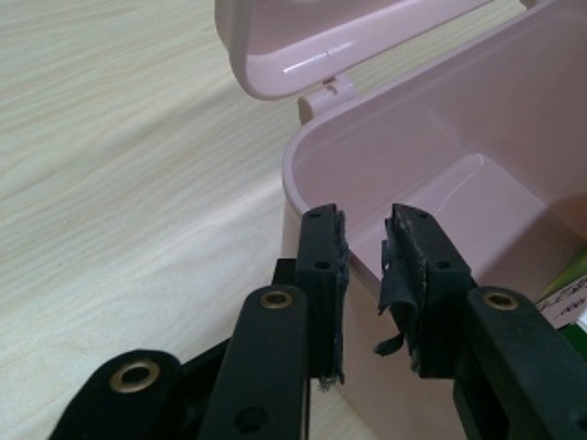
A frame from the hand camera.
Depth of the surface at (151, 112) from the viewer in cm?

Approximately 29.6 cm.

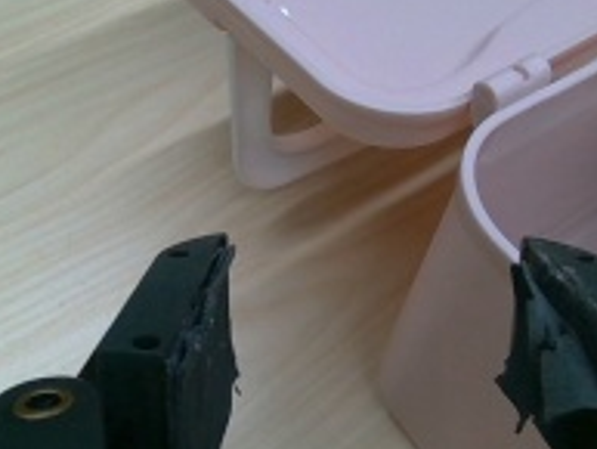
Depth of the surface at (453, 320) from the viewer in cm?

Approximately 17.2 cm.

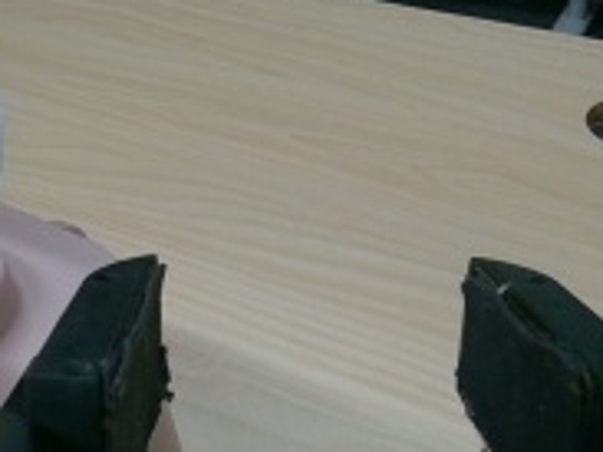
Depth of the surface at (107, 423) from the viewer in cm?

Approximately 6.7 cm.

